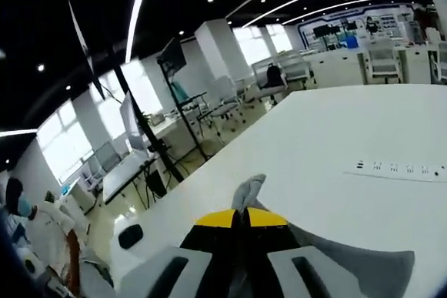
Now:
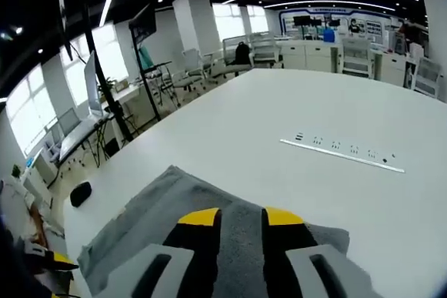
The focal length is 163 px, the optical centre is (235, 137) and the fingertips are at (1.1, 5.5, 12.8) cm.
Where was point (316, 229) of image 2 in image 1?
[393, 256]
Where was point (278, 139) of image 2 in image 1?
[341, 171]
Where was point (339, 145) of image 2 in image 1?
[397, 167]
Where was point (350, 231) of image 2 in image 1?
[416, 251]
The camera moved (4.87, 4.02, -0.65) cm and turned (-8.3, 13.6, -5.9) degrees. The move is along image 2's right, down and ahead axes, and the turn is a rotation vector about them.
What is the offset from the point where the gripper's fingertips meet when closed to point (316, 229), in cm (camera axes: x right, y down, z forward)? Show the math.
Same point in image 1: (393, 256)
Lens distortion: too large to triangulate
Depth by eye: about 17.3 cm
Right of the camera: about 10.9 cm
Down from the camera: about 12.4 cm
From the fingertips = (right, down, depth) - fingertips = (10.9, 12.4, 17.3) - (1.1, 5.5, 12.8) = (9.8, 6.9, 4.5) cm
Between the fingers? no
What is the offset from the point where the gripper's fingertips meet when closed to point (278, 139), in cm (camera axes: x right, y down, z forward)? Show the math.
Same point in image 1: (341, 171)
Lens distortion: too large to triangulate
Depth by eye: about 35.3 cm
Right of the camera: about 9.7 cm
Down from the camera: about 0.5 cm
From the fingertips = (right, down, depth) - fingertips = (9.7, 0.5, 35.3) - (1.1, 5.5, 12.8) = (8.6, -5.0, 22.5) cm
Between the fingers? no
